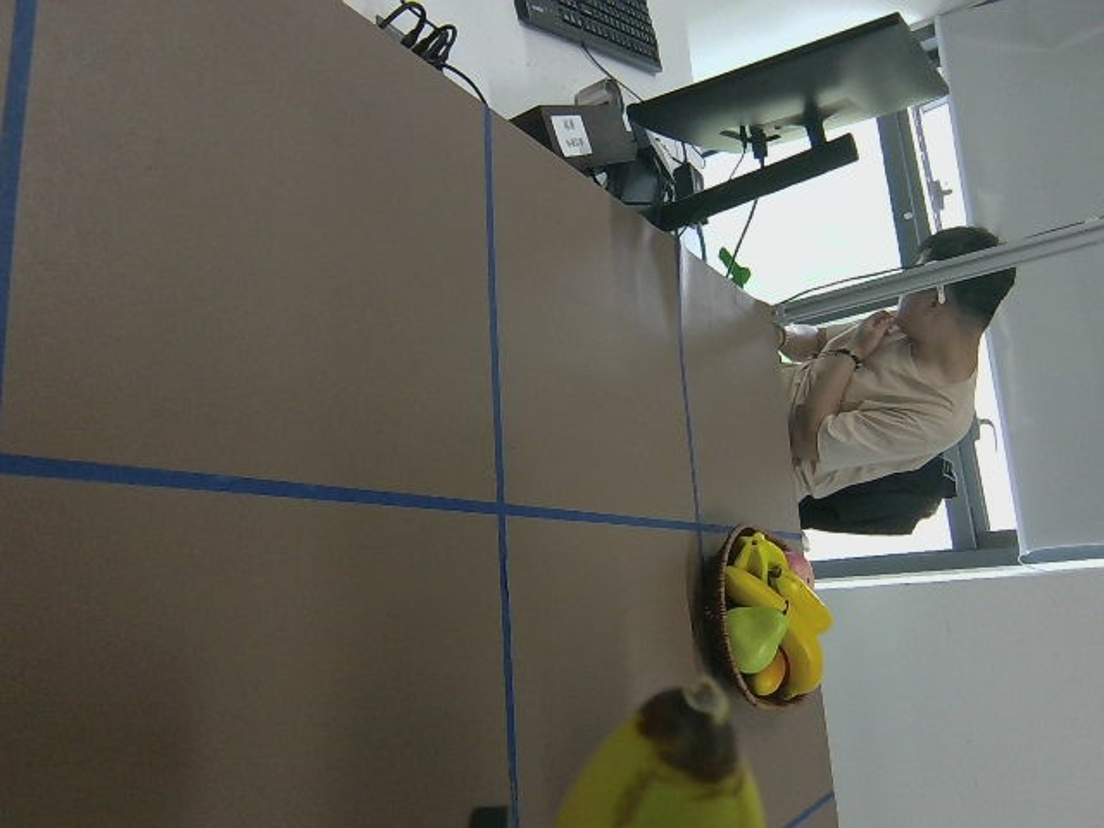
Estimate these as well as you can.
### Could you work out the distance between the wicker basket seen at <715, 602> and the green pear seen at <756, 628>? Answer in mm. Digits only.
55

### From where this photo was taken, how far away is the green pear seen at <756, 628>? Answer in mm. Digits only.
941

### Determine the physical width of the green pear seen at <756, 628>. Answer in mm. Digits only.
61

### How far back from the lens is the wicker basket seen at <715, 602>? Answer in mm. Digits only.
961

